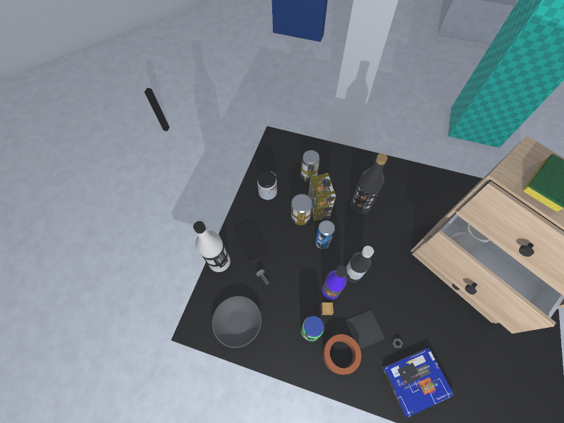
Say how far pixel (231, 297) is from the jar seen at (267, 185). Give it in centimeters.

About 40.3 cm

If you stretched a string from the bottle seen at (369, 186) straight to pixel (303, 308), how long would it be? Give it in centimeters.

About 45.3 cm

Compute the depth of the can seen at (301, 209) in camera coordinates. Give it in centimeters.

About 107.6 cm

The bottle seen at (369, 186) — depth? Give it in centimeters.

About 102.2 cm

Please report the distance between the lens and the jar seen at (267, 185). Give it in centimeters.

About 113.1 cm

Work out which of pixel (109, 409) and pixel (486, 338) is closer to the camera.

Pixel (486, 338)

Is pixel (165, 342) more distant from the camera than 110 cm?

Yes

